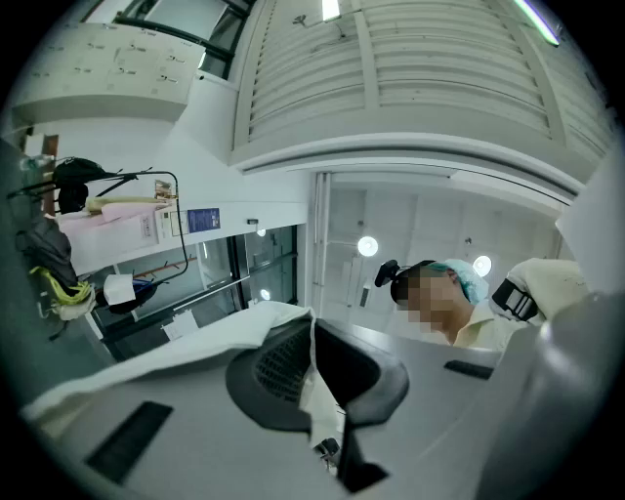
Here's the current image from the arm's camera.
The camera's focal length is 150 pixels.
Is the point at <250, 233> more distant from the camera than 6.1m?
no
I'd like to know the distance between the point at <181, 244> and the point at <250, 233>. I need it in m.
1.47
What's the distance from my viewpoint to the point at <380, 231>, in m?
4.17
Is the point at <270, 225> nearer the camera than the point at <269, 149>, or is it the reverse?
point at <269, 149>
